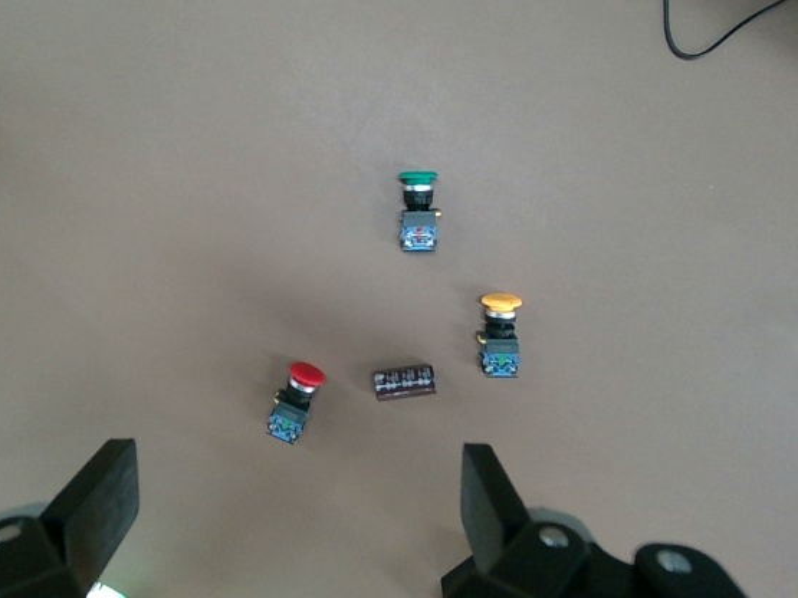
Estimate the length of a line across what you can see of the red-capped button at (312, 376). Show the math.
Physical size ≈ 3.7 cm
Edges: (291, 369), (325, 380)
Apparent size = √((325 - 291)² + (380 - 369)²) = 36 px
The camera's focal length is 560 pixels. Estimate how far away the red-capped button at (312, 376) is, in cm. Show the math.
Depth = focal length · physical size / apparent size = 560 · 3.7 / 36 = 57.6 cm
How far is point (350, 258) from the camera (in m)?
0.581
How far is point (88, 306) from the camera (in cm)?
60.9
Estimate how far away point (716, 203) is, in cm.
54.7
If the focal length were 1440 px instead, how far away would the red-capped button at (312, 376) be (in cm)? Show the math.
Depth = focal length · physical size / apparent size = 1440 · 3.7 / 36 = 148.0 cm
